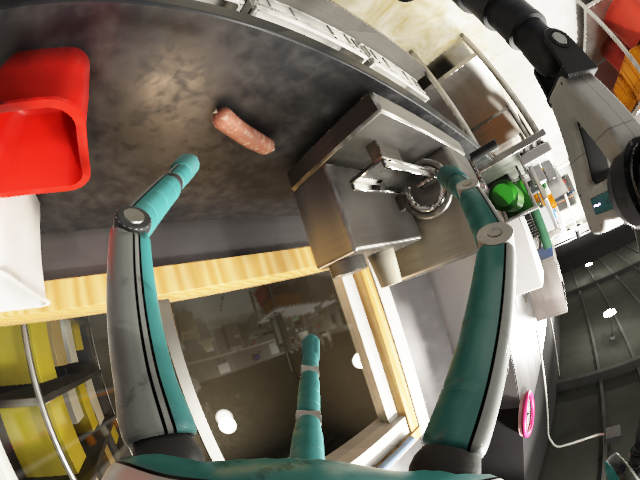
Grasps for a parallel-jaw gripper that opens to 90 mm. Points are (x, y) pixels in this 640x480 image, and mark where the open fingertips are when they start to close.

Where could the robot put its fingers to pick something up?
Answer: [[207, 127], [257, 113]]

